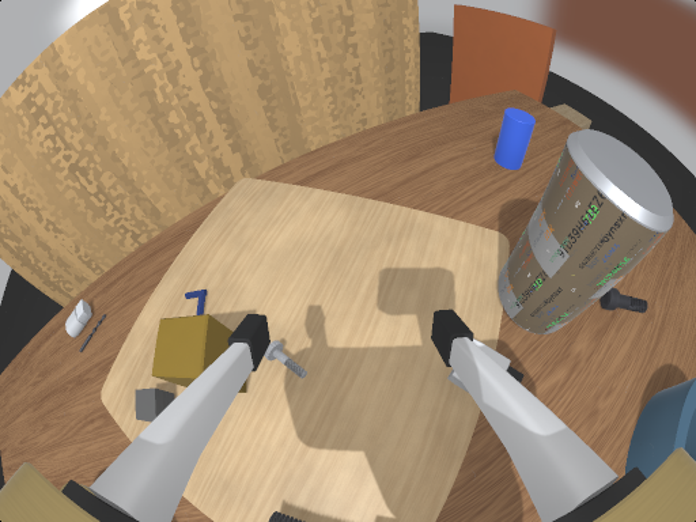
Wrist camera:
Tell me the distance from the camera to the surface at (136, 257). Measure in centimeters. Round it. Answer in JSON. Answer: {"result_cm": 25}
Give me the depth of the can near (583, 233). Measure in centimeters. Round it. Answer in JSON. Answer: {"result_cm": 8}
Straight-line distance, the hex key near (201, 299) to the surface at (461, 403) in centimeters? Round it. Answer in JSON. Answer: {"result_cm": 21}
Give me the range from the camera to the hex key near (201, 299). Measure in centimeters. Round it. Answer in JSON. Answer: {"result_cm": 20}
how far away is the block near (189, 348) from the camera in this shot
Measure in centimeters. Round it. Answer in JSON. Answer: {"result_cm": 12}
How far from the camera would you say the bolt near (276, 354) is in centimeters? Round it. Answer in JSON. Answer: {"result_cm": 16}
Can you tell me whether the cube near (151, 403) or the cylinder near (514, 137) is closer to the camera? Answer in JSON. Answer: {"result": "cube"}
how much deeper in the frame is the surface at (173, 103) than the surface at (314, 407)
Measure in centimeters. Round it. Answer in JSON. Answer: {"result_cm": 23}
